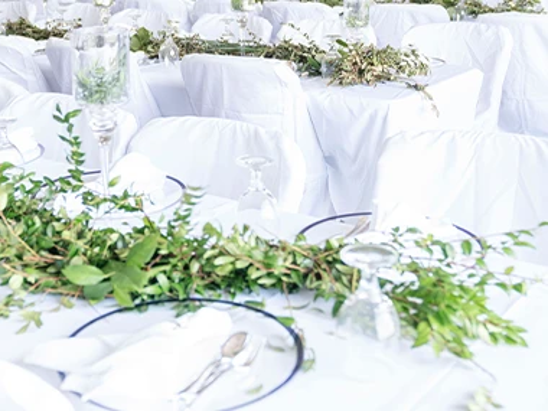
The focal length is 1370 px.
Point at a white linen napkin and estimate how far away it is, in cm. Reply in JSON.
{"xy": [137, 359], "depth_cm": 179.1}
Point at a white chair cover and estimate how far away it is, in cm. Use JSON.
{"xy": [221, 153], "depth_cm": 286.5}
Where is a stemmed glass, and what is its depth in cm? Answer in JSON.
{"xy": [101, 84], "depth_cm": 226.1}
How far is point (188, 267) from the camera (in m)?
2.040
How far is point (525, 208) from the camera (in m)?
2.505
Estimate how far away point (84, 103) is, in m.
2.282
